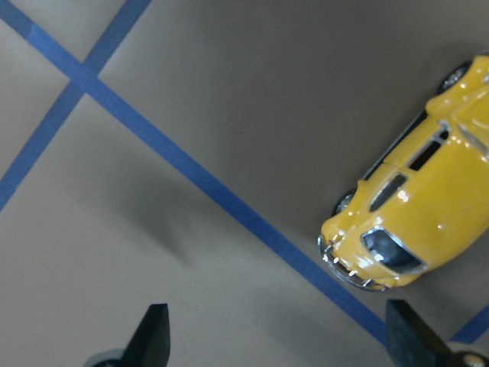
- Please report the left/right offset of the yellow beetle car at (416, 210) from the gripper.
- Maybe 0.056 meters right.
